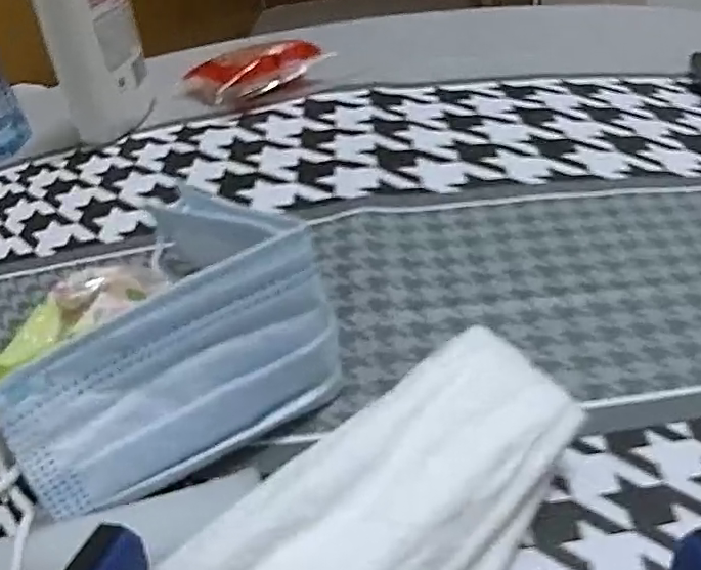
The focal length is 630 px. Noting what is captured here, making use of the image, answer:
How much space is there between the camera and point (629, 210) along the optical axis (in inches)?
8.86

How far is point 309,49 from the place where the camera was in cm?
35.3

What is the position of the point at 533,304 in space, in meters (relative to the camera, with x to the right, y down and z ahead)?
(0.058, 0.006, 0.192)

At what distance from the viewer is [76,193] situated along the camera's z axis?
0.308 metres

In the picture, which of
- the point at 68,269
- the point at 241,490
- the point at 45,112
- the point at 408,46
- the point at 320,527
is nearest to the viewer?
the point at 320,527

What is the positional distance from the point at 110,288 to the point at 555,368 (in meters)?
0.132

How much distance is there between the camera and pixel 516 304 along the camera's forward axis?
193 mm

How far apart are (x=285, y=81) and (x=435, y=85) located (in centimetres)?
9.1

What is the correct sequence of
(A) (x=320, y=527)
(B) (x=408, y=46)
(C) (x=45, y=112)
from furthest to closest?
(C) (x=45, y=112)
(B) (x=408, y=46)
(A) (x=320, y=527)

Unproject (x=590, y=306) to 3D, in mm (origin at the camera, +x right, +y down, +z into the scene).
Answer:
(75, 6, 187)

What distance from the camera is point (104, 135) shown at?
0.346m

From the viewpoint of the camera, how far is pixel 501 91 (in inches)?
12.78

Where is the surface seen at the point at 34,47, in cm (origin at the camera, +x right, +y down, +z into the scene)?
(-75.6, -57.6, 128.4)

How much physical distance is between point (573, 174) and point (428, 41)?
0.201 metres

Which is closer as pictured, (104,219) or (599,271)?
(599,271)

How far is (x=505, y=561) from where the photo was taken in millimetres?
122

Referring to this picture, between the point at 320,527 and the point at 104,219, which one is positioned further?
the point at 104,219

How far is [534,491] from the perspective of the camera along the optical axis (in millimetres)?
129

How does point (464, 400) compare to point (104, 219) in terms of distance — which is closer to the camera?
point (464, 400)

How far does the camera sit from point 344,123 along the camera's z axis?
31.5cm

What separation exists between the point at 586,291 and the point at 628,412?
5.1cm

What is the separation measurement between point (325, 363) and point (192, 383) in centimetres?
3.6

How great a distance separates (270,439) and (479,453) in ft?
0.208
